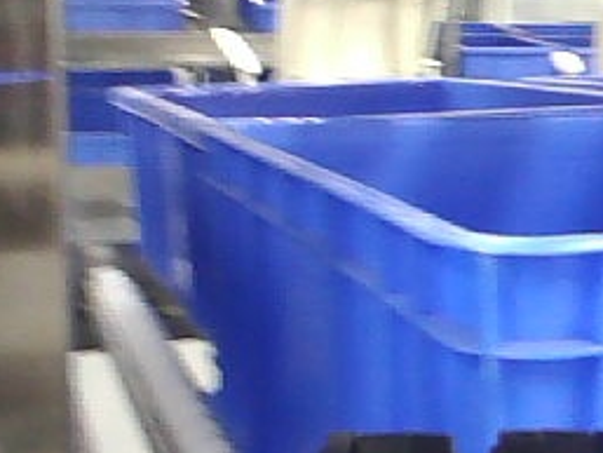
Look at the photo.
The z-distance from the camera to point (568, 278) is 312 mm.
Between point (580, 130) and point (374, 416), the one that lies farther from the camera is point (580, 130).
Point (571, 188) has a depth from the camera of 772 mm.
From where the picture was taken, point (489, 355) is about 308 mm away.
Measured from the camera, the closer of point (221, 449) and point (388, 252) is point (388, 252).
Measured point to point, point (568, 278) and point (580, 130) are 479 mm apart.
